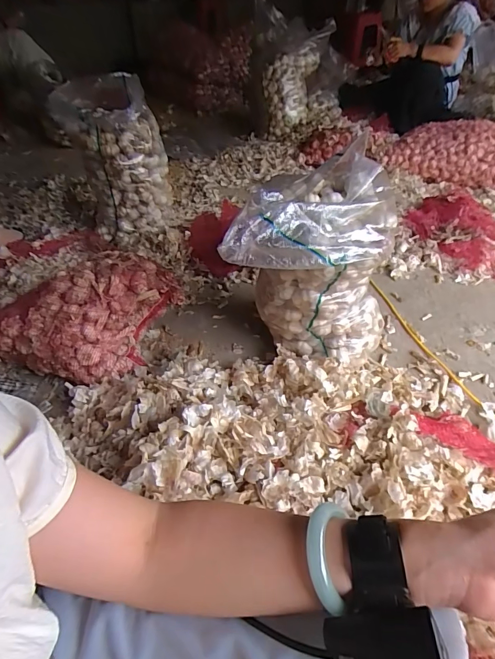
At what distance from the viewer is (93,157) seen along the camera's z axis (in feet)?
3.95

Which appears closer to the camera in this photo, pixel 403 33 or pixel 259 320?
pixel 259 320

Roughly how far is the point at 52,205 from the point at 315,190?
4.029 feet

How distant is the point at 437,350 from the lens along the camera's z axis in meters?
1.08

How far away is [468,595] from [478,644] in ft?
1.49

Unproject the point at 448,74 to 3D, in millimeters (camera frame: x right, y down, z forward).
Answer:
(1106, -1407, 2121)

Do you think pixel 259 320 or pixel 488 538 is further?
pixel 259 320

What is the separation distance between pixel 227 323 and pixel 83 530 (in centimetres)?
89.7

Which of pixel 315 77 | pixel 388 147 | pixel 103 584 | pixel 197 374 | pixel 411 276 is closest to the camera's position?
pixel 103 584

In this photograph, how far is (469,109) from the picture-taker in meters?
2.09

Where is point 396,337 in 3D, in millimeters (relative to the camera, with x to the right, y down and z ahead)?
(434, 24, 1122)

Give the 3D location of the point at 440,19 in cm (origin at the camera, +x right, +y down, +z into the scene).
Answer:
(109.0, -175.4, 217.4)

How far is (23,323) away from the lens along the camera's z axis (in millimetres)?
900

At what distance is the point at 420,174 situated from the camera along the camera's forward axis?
1784 mm

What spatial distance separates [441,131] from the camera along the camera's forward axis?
1.87m

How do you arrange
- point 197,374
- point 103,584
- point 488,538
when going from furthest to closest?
point 197,374 → point 103,584 → point 488,538

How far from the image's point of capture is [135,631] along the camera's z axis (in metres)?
0.30

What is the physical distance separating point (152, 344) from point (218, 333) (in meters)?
0.19

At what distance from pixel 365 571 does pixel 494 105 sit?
2.43m

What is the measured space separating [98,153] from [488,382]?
1295mm

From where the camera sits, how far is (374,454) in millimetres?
759

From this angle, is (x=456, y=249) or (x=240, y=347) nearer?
(x=240, y=347)

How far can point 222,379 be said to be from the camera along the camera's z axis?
3.143 feet
